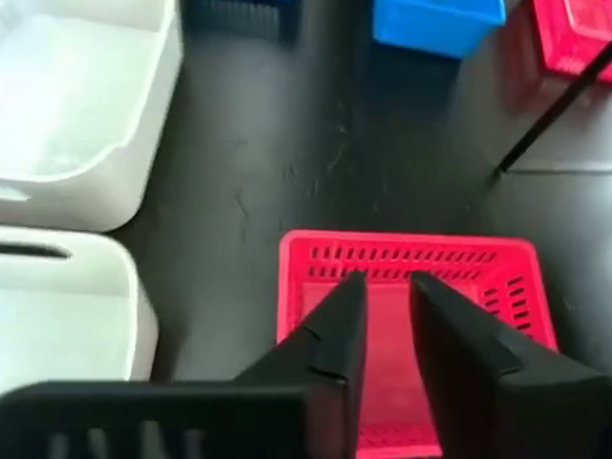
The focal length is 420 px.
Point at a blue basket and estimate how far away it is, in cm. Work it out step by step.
Position in the image: (439, 22)
Endpoints: (373, 24), (499, 24)
Span in pixels = 499 - 373 = 126 px
Real span ~ 11.1 cm
Distance = focal length * real span / span in pixels = 420 * 11.1 / 126 = 37.0 cm
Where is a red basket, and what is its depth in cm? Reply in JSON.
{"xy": [487, 265], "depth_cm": 28.4}
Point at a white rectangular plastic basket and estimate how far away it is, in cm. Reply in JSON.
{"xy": [64, 56], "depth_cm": 32.8}
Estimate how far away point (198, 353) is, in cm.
25.3
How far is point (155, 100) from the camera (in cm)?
27.8
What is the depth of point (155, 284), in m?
0.27
